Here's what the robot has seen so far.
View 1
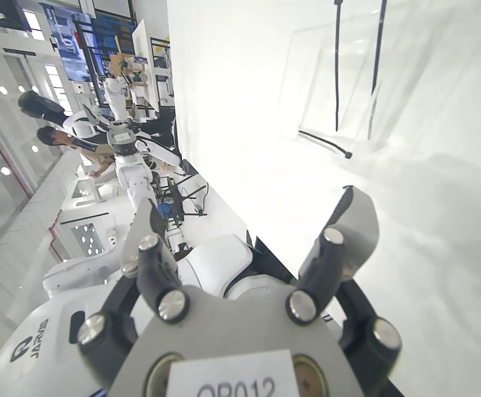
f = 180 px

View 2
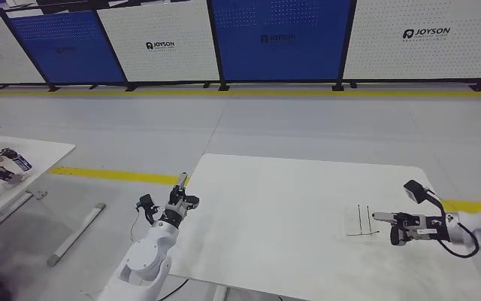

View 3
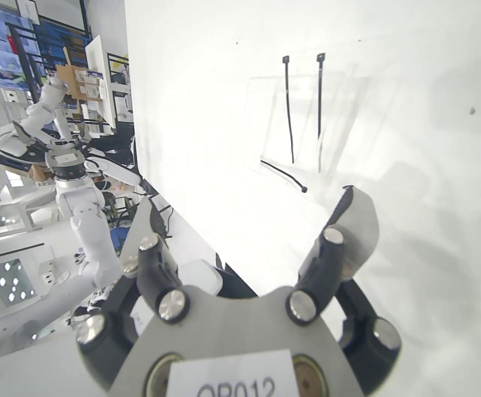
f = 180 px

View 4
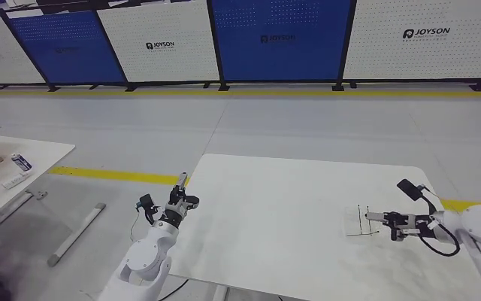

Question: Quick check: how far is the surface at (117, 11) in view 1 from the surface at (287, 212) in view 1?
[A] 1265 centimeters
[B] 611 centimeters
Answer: [B] 611 centimeters

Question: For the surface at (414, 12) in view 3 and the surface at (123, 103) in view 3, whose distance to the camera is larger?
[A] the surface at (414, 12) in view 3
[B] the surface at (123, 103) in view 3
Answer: [B] the surface at (123, 103) in view 3

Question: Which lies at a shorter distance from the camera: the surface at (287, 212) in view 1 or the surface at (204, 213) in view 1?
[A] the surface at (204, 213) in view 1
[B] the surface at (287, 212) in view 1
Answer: [B] the surface at (287, 212) in view 1

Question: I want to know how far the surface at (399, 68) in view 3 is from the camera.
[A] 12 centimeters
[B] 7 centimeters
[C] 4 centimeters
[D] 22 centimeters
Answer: [A] 12 centimeters

